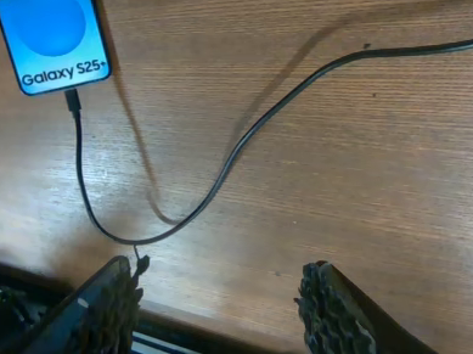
[request] how much do we translate the arm in the plane normal to the approach direction to target the phone
A. 0.143 m right and 0.027 m down
B. 0.143 m right and 0.027 m up
C. 0.143 m left and 0.027 m up
D. 0.143 m left and 0.027 m down
[reply] C
[request] Forward distance along the tool axis, fingertips to the phone?
A. 0.076 m
B. 0.140 m
C. 0.258 m
[reply] C
